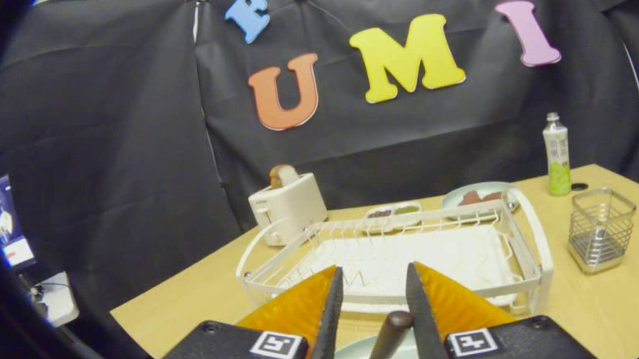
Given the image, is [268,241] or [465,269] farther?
[268,241]

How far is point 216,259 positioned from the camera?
680 mm

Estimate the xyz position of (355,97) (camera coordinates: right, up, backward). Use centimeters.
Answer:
(12.0, 33.2, -88.0)

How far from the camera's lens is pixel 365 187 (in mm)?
944

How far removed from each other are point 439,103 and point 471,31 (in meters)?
0.342

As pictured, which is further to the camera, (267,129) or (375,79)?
(267,129)

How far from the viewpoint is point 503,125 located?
680mm

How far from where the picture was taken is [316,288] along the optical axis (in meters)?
0.122

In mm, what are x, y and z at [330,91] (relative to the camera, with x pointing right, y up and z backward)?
(30, 369, -910)

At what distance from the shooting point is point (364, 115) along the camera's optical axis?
2.898ft

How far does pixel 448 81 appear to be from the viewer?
734mm

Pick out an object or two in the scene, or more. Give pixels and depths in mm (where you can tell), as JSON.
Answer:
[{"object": "white dish rack", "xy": [405, 255], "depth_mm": 437}, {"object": "spoon", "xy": [376, 356]}, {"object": "bottle", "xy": [557, 155], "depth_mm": 398}, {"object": "toaster", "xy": [286, 205], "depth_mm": 638}, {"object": "wire basket", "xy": [602, 229]}]

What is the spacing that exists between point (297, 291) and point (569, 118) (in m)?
0.989

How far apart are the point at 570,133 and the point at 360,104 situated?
778 mm

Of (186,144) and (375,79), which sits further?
(186,144)

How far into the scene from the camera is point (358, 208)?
857 millimetres

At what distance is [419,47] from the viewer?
742 mm

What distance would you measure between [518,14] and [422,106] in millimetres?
570
